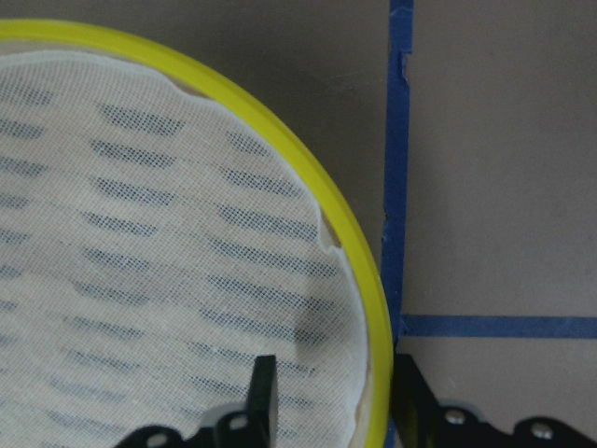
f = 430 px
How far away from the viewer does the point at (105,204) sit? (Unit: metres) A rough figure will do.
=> 0.16 metres
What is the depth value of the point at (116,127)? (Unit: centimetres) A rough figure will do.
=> 16 centimetres
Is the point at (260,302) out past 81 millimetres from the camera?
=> yep
